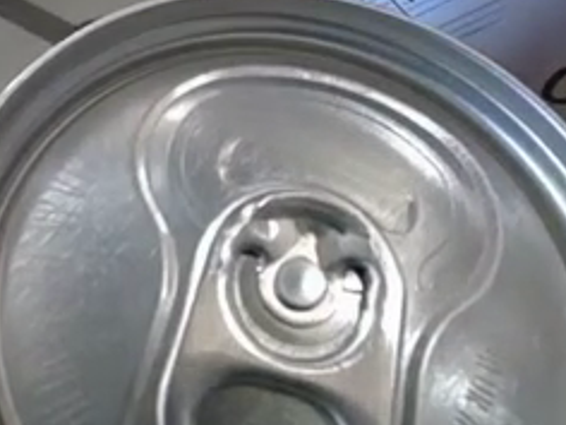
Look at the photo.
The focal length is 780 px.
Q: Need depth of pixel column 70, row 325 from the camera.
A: roughly 6.0 centimeters
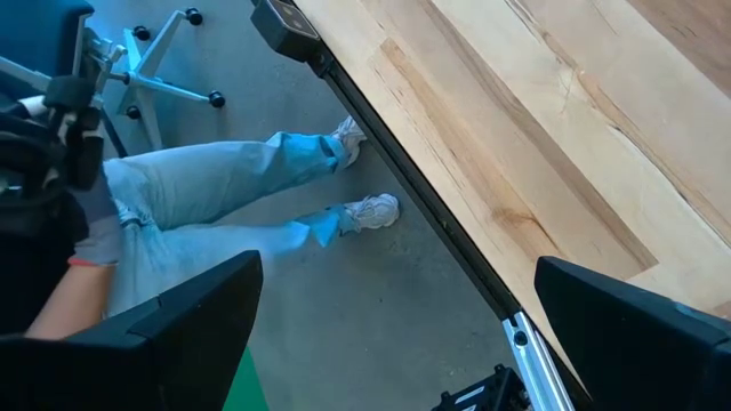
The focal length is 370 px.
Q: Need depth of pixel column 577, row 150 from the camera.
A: roughly 26.8 centimeters
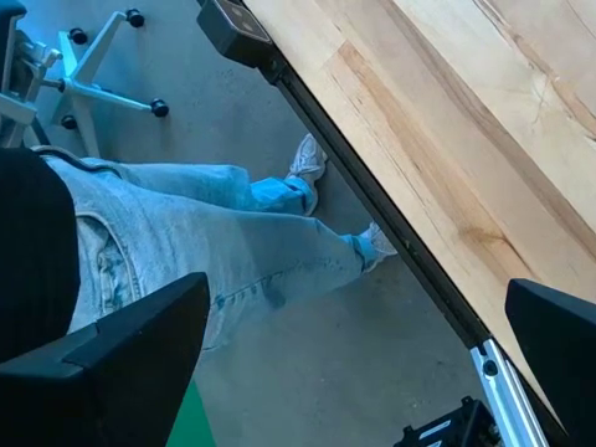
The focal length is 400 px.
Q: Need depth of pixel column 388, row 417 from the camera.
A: roughly 122.5 centimeters
